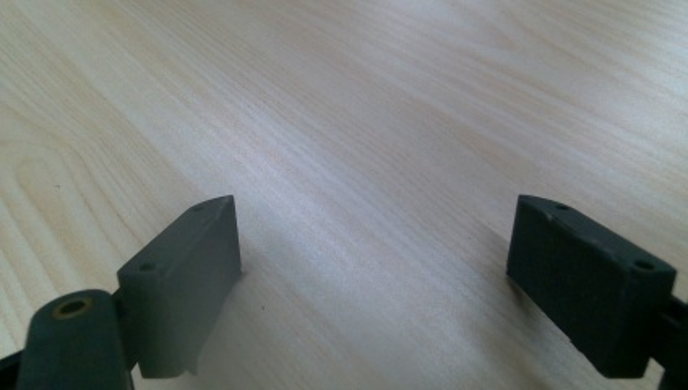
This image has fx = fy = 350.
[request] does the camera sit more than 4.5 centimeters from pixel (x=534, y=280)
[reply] yes
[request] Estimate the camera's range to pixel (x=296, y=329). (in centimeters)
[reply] Roughly 9.6 centimeters from the viewpoint.
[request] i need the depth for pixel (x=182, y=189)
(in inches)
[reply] Estimated at 4.6 inches.
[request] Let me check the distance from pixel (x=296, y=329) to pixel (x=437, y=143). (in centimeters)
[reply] Around 7.8 centimeters.
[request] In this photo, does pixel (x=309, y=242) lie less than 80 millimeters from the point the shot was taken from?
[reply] no
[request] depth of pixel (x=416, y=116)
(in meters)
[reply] Close to 0.132 meters.
